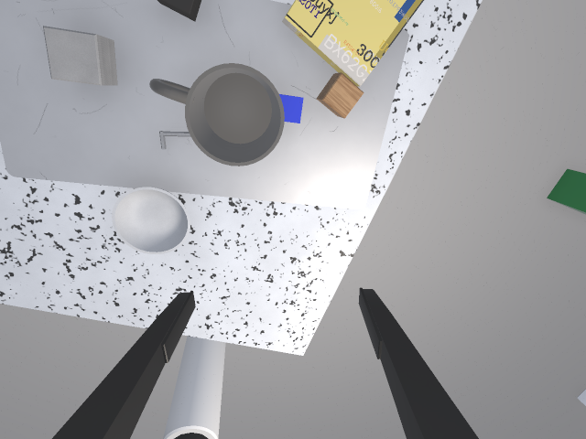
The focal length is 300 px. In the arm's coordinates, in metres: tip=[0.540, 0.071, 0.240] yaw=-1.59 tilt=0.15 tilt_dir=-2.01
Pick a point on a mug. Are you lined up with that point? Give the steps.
Mug: pixel (230, 112)
Spot straight below the gripper: (257, 168)
Offset right in the picture ≈ -0.025 m
Offset up in the picture ≈ 0.063 m
Picture right, in the arm's axes = (cos(yaw), sin(yaw)) = (cos(-1.59), sin(-1.59)) = (-0.019, -1.000)
Picture up, in the arm's axes = (-sin(yaw), cos(yaw)) = (1.000, -0.019)
Move = offset right · picture right + offset up · picture up = -0.025 · (-0.019, -1.000) + 0.063 · (1.000, -0.019) = (0.063, 0.024) m
New position = tip + move = (0.540, 0.071) + (0.063, 0.024) = (0.603, 0.095) m
Distance to move = √(0.063² + 0.024²) = 0.067 m
Lined up (within 0.02 m)? 0.067 ≥ 0.02, so no
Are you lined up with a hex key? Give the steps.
Hex key: pixel (170, 133)
Spot straight below the gripper: (257, 168)
Offset right in the picture ≈ -0.090 m
Offset up in the picture ≈ 0.044 m
Picture right, in the arm's axes = (cos(yaw), sin(yaw)) = (cos(-1.59), sin(-1.59)) = (-0.019, -1.000)
Picture up, in the arm's axes = (-sin(yaw), cos(yaw)) = (1.000, -0.019)
Move = offset right · picture right + offset up · picture up = -0.090 · (-0.019, -1.000) + 0.044 · (1.000, -0.019) = (0.046, 0.089) m
New position = tip + move = (0.540, 0.071) + (0.046, 0.089) = (0.586, 0.160) m
Distance to move = √(0.046² + 0.089²) = 0.100 m
Lined up (within 0.02 m)? 0.100 ≥ 0.02, so no
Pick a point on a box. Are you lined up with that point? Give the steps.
Box: pixel (350, 30)
Spot straight below the gripper: (257, 168)
Offset right in the picture ≈ 0.097 m
Offset up in the picture ≈ 0.135 m
Picture right, in the arm's axes = (cos(yaw), sin(yaw)) = (cos(-1.59), sin(-1.59)) = (-0.019, -1.000)
Picture up, in the arm's axes = (-sin(yaw), cos(yaw)) = (1.000, -0.019)
Move = offset right · picture right + offset up · picture up = 0.097 · (-0.019, -1.000) + 0.135 · (1.000, -0.019) = (0.133, -0.100) m
New position = tip + move = (0.540, 0.071) + (0.133, -0.100) = (0.673, -0.029) m
Distance to move = √(0.133² + (-0.100)²) = 0.166 m
Lined up (within 0.02 m)? 0.166 ≥ 0.02, so no
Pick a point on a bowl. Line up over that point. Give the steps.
Bowl: pixel (151, 220)
Spot straight below the gripper: (257, 168)
Offset right in the picture ≈ -0.129 m
Offset up in the picture ≈ -0.054 m
Picture right, in the arm's axes = (cos(yaw), sin(yaw)) = (cos(-1.59), sin(-1.59)) = (-0.019, -1.000)
Picture up, in the arm's axes = (-sin(yaw), cos(yaw)) = (1.000, -0.019)
Move = offset right · picture right + offset up · picture up = -0.129 · (-0.019, -1.000) + (-0.054) · (1.000, -0.019) = (-0.052, 0.130) m
New position = tip + move = (0.540, 0.071) + (-0.052, 0.130) = (0.488, 0.201) m
Distance to move = √((-0.052)² + 0.130²) = 0.140 m
Lined up to begin with (within 0.02 m)? 0.140 ≥ 0.02, so no
